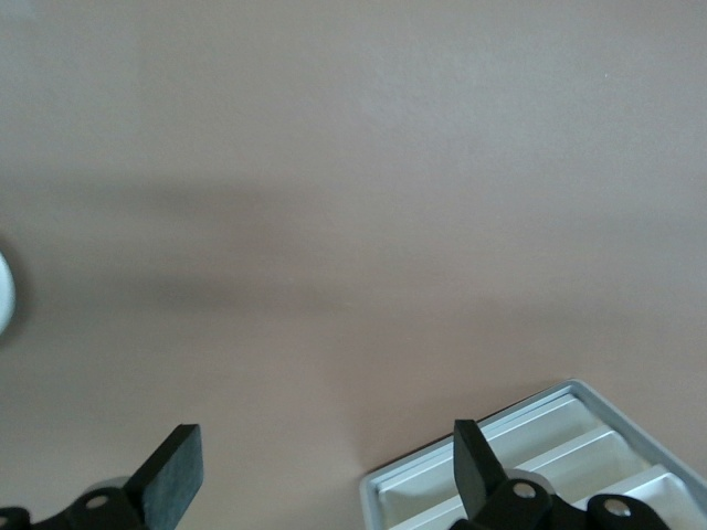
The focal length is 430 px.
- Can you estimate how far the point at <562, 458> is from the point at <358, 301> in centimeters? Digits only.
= 25.2
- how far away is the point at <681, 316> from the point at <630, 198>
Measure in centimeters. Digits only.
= 16.5
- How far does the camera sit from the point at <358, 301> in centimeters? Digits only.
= 44.3
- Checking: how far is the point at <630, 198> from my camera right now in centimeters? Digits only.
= 44.3
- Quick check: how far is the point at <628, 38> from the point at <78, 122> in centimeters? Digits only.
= 50.0
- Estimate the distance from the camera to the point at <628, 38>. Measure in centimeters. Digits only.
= 39.5
